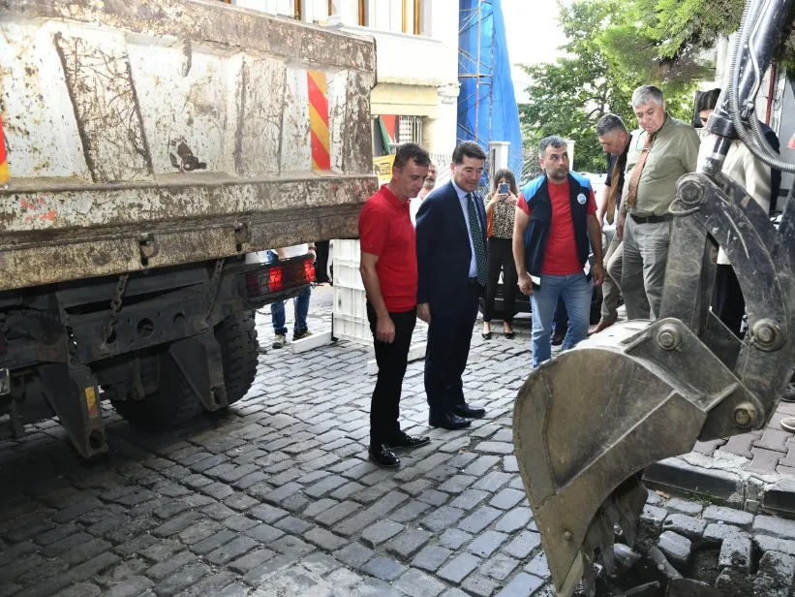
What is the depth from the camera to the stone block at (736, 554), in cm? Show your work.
Edges: (739, 534), (739, 572)
Actual size across the line of sight ≈ 18.1 cm
Size in the image = 572 − 534 = 38 px
Focal length ≈ 720 px
Depth = focal length × actual size ÷ size in the image = 720 × 18.1 ÷ 38 = 342.9 cm
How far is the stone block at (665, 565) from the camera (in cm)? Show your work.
Edges: (650, 547), (677, 579)
Actual size across the line of sight ≈ 19.6 cm
Size in the image = √((677 − 650)² + (579 − 547)²) = 42 px
Depth = focal length × actual size ÷ size in the image = 720 × 19.6 ÷ 42 = 336.0 cm
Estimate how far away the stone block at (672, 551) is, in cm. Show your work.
Edges: (659, 535), (688, 563)
Actual size across the line of sight ≈ 20.0 cm
Size in the image = √((688 − 659)² + (563 − 535)²) = 40 px
Depth = focal length × actual size ÷ size in the image = 720 × 20.0 ÷ 40 = 360.0 cm
